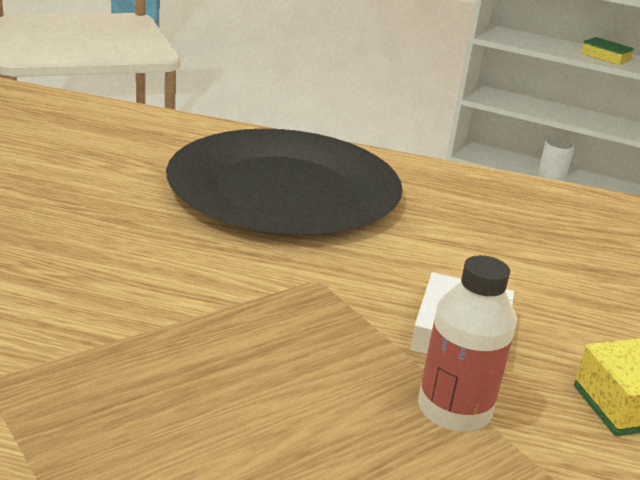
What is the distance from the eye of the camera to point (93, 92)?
311.4 centimetres

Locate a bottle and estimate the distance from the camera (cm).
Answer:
(469, 347), 55.8 cm

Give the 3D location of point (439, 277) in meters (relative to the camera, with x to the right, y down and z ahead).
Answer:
(0.100, 0.032, 0.719)

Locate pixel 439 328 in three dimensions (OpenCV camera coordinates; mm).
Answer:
(80, 59, 571)

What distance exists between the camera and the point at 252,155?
94.0 centimetres

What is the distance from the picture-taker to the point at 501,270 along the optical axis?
1.825 ft

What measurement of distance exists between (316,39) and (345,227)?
3281 millimetres

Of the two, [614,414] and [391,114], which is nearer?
[614,414]

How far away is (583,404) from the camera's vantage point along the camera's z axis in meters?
0.633

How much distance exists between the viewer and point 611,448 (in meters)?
0.594

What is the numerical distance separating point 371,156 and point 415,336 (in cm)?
33.1

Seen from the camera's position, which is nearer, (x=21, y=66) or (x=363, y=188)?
(x=363, y=188)

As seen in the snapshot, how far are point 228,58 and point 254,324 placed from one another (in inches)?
120.06

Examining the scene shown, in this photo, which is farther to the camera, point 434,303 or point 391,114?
point 391,114

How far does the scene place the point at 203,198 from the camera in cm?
82.8

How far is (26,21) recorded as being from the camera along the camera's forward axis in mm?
2273

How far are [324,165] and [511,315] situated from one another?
41.5cm

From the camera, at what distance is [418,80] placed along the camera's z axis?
11.785 ft
